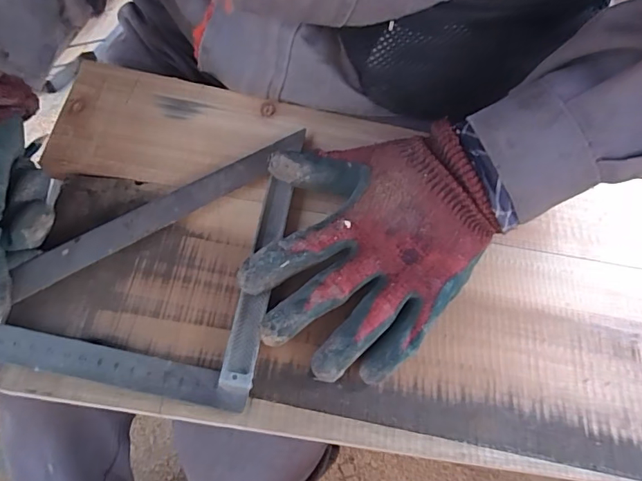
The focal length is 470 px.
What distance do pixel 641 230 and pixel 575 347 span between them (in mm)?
124

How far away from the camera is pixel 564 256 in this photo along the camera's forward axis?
1.183 ft

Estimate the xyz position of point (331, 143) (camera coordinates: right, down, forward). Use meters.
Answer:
(0.008, -0.078, 0.383)

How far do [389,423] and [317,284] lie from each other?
3.72 inches

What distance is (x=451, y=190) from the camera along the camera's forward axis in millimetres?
310

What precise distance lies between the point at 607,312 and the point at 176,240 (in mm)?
302

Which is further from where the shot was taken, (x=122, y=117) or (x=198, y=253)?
(x=122, y=117)

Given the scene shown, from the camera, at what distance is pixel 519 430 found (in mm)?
300

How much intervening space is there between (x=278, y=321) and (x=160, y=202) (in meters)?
0.117

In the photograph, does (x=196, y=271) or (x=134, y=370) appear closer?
(x=134, y=370)

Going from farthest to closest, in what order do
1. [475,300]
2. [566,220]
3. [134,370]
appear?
[566,220] → [475,300] → [134,370]

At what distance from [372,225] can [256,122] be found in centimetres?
13.9

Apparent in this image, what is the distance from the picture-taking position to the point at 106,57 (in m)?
0.423

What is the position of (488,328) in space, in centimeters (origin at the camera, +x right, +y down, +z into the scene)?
(11.2, 5.9, 32.6)

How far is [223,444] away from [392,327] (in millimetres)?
129

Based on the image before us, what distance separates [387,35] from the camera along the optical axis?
30.8 cm

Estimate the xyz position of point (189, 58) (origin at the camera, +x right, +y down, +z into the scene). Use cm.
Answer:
(-11.7, -16.2, 41.0)

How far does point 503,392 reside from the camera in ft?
1.012

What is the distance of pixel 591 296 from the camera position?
34.8 centimetres

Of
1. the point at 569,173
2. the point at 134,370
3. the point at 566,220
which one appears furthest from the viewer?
the point at 566,220

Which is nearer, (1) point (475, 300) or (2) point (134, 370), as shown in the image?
(2) point (134, 370)

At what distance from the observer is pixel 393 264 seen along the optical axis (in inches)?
11.86

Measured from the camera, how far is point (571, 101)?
0.289 metres
